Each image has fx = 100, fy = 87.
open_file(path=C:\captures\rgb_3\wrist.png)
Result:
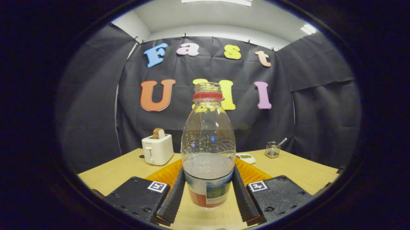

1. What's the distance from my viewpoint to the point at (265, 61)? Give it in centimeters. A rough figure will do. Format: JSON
{"result_cm": 90}
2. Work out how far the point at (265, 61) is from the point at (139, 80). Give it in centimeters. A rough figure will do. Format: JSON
{"result_cm": 135}
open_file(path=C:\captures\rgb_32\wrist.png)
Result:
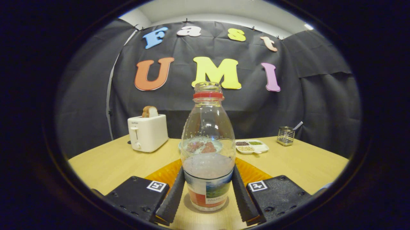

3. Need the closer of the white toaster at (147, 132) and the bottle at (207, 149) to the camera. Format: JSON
{"result": "bottle"}
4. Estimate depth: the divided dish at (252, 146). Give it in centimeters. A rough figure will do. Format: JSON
{"result_cm": 45}
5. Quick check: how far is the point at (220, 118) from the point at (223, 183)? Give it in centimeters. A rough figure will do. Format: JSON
{"result_cm": 8}
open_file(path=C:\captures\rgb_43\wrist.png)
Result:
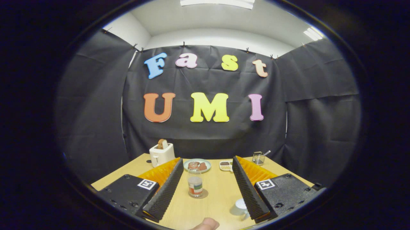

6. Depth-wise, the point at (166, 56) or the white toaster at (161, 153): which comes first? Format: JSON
{"result": "white toaster at (161, 153)"}
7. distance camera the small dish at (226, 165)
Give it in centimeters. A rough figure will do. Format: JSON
{"result_cm": 68}
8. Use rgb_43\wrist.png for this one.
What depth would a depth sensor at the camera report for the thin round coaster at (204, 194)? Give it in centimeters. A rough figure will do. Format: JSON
{"result_cm": 37}
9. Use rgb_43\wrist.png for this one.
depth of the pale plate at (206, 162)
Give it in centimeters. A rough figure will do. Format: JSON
{"result_cm": 73}
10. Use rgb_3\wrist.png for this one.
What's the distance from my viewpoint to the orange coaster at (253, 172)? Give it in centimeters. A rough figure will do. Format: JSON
{"result_cm": 9}
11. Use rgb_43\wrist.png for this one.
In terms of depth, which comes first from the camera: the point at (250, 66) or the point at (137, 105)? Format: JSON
{"result": "point at (137, 105)"}
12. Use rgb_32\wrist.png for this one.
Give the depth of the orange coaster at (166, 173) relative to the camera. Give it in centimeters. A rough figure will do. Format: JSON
{"result_cm": 9}
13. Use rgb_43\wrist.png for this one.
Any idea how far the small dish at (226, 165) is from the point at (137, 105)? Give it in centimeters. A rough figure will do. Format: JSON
{"result_cm": 99}
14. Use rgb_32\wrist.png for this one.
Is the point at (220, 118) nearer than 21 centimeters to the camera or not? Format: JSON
{"result": true}
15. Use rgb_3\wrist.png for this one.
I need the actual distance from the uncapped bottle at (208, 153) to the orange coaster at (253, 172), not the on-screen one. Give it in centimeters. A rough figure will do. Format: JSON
{"result_cm": 6}
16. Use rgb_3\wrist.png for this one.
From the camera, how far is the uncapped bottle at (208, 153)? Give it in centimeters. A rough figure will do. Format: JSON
{"result_cm": 9}
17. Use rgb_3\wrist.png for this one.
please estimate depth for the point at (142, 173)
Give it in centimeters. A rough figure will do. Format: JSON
{"result_cm": 34}
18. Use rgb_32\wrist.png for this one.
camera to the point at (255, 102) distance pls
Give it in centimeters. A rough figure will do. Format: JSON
{"result_cm": 68}
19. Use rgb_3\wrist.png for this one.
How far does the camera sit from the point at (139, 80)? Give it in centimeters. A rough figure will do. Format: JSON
{"result_cm": 75}
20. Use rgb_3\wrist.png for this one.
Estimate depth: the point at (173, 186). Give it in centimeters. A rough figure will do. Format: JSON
{"result_cm": 7}
